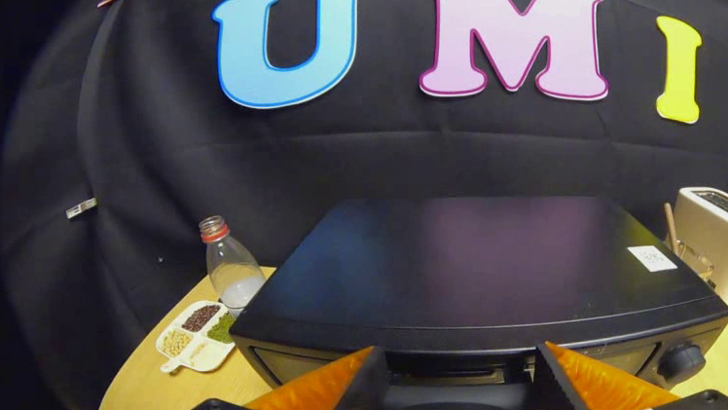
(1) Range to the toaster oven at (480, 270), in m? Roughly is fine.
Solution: 0.19 meters
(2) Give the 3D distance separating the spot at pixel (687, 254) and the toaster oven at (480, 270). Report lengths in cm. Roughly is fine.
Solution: 39 centimeters
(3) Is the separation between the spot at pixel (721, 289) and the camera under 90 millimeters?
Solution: No
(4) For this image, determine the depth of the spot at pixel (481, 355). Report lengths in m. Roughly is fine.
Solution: 0.13 meters
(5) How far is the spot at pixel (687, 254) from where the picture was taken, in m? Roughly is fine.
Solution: 0.28 meters
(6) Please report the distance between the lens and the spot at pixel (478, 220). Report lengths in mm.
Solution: 264 millimeters
